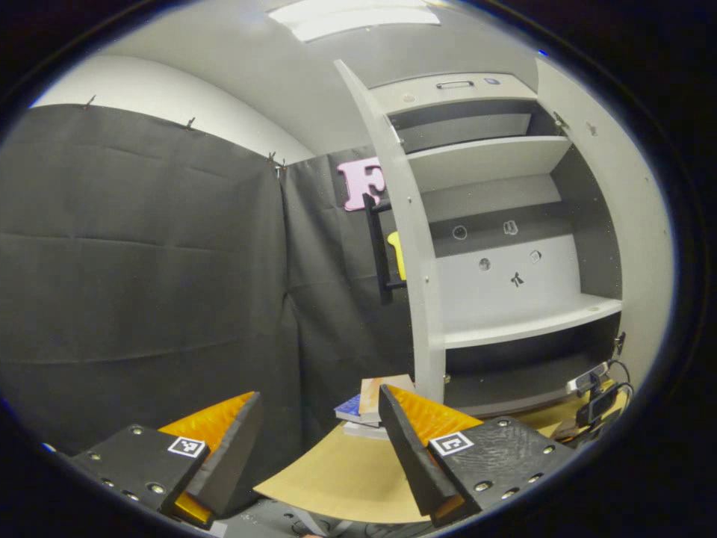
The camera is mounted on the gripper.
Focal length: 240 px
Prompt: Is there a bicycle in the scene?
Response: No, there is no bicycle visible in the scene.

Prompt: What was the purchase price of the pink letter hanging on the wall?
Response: The purchase price of the pink letter cannot be determined from the photo.

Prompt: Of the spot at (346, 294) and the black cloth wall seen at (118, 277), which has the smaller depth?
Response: The black cloth wall seen at (118, 277) is closer to the camera.

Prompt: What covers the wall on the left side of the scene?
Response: The wall on the left side is covered with dark fabric.

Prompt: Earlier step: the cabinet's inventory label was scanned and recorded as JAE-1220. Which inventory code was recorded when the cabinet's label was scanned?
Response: The recorded inventory code was JAE-1220.

